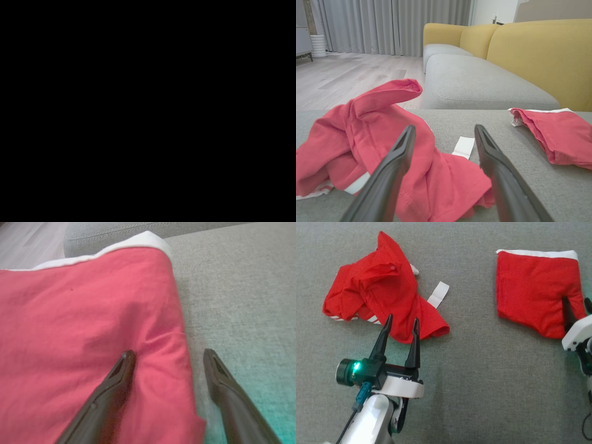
How far does point column 282, row 360 sit from the red cloth near column 57, row 341?
A: 1.1 inches
B: 2.4 inches
C: 0.5 inches
D: 5.0 inches
D
How far does point column 238, row 273 sit from point column 80, row 235?
A: 6.7 inches
B: 14.6 inches
C: 3.1 inches
D: 31.6 inches
B
How far does point column 278, row 240 sit from point column 181, row 299?
A: 1.4 inches
B: 4.6 inches
C: 0.8 inches
D: 2.6 inches
B
How far does point column 104, row 400 sit from point column 206, row 347?
A: 2.5 inches
B: 9.1 inches
C: 4.8 inches
A
